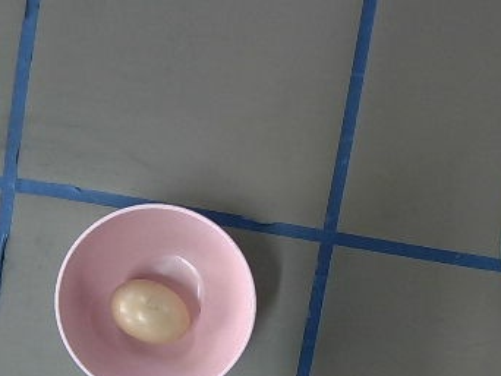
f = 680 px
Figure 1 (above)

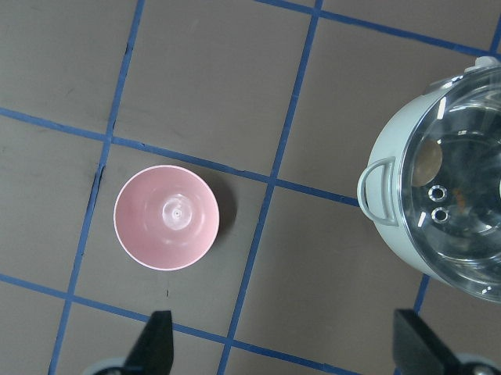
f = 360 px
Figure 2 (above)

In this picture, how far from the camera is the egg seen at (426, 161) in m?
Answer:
Its depth is about 0.422 m.
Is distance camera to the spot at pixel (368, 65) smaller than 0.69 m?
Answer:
Yes.
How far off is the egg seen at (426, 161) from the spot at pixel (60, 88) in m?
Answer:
Approximately 0.499 m.
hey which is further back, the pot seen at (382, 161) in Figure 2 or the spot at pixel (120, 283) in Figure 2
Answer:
the spot at pixel (120, 283) in Figure 2
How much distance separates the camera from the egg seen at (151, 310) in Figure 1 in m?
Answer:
Depth: 0.476 m.
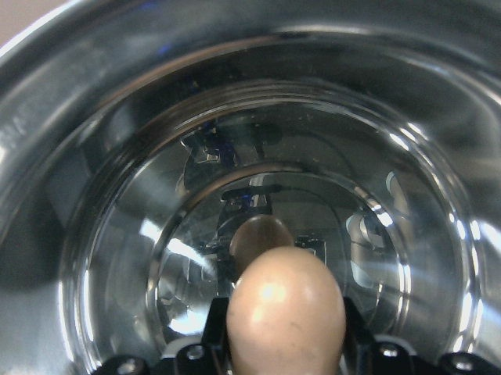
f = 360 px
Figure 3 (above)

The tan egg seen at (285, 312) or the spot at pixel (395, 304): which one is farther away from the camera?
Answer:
That's the spot at pixel (395, 304).
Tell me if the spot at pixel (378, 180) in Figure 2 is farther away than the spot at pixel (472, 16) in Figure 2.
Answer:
No.
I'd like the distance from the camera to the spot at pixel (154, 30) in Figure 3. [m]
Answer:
Maybe 0.096 m.
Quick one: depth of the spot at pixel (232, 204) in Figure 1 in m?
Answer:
About 0.511 m.
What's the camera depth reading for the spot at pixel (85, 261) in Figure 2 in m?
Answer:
It's 0.524 m away.
